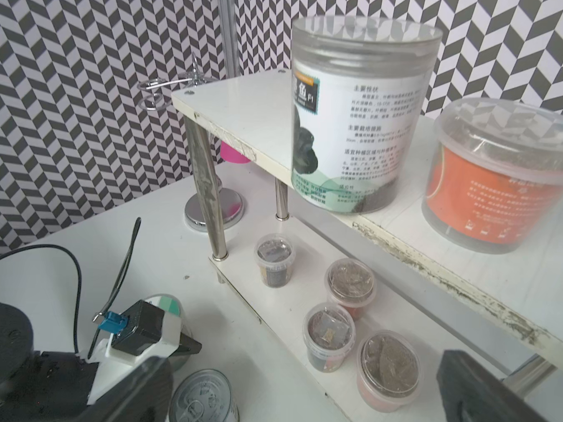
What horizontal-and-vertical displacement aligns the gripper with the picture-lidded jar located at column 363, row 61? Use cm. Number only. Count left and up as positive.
(-3.1, 8.4)
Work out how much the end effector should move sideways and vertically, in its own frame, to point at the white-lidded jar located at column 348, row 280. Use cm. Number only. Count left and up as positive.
(-8.9, -20.6)
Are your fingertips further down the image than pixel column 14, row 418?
no
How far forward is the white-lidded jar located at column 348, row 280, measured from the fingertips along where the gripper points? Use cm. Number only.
27.6
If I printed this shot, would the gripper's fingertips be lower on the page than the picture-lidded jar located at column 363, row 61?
yes
